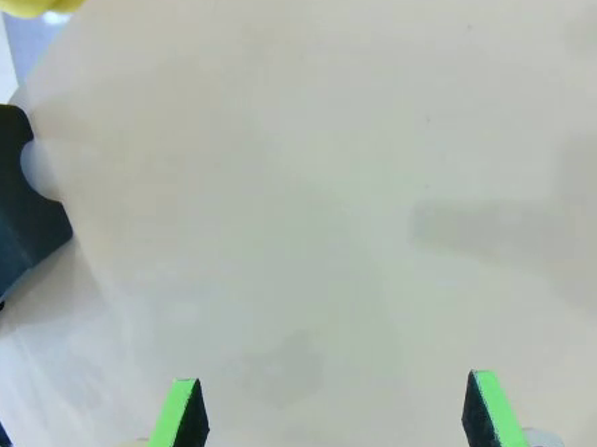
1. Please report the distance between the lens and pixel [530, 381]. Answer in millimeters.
Approximately 273 mm.
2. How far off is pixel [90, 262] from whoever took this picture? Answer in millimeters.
Maybe 454 mm.
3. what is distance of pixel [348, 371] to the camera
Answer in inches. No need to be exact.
Its depth is about 13 in.
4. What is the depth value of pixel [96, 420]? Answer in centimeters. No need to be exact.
Close to 52 cm.
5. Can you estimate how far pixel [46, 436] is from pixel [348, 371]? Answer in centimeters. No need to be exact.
Close to 53 cm.
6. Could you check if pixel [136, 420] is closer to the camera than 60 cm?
yes
